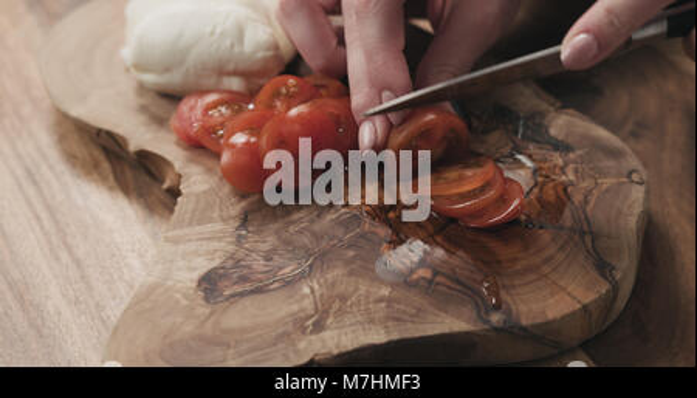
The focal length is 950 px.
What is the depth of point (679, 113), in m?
0.383
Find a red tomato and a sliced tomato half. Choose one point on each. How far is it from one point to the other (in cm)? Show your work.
Red tomato: pixel (312, 126), depth ~ 31.4 cm
Sliced tomato half: pixel (431, 133), depth ~ 31.7 cm
Difference in the image plane ~ 4.0 cm
Depth difference = 31.7 - 31.4 = 0.3 cm
Total distance = sqrt(difference in the image plane**2 + depth difference**2) = sqrt(4.0**2 + 0.3**2) = 4.0 cm
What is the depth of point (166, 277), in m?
0.296
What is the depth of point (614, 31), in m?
0.286
